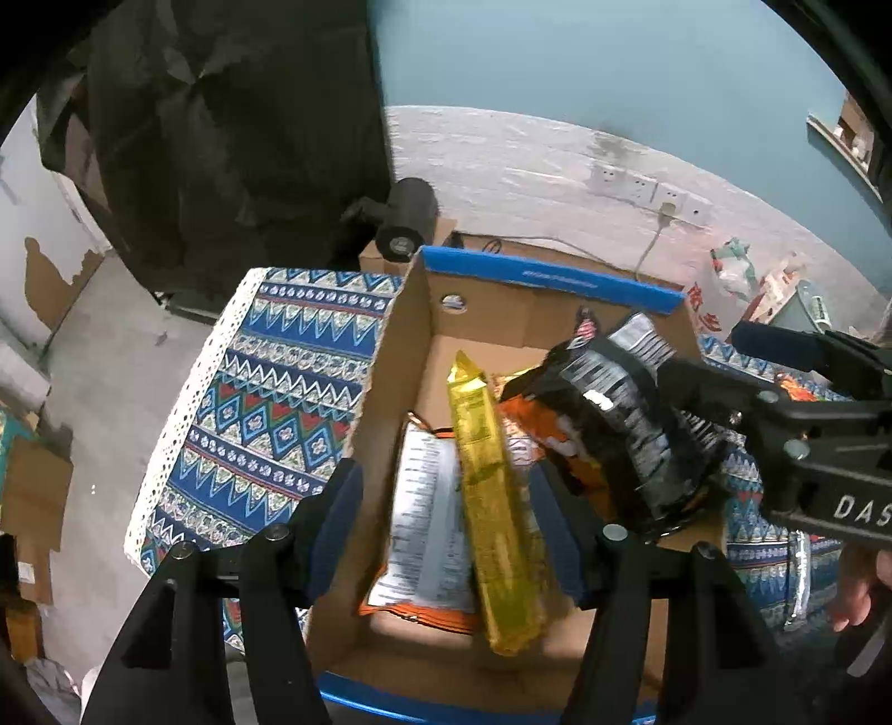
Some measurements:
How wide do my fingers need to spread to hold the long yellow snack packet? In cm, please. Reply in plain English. Looks like 3.2 cm.
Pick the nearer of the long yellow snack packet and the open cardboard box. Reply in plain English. The long yellow snack packet is nearer the lens.
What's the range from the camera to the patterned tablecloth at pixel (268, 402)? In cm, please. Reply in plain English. Its depth is about 31.4 cm.
